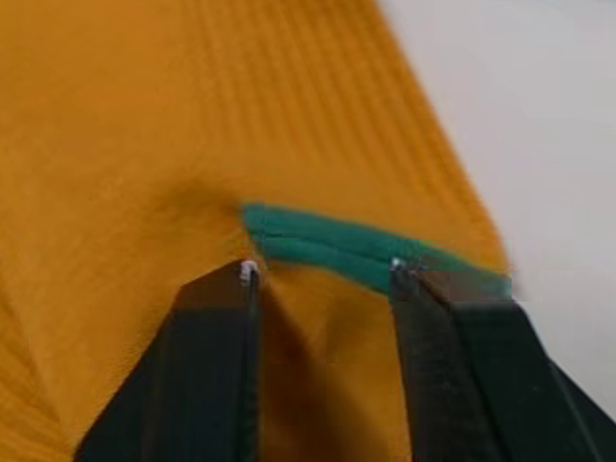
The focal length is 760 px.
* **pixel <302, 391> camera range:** 4.1 inches
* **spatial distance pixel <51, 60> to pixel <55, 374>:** 2.4 inches
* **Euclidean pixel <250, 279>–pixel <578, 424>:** 1.6 inches
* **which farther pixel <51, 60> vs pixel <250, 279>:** Pixel <51, 60>
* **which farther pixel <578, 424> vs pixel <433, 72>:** Pixel <433, 72>
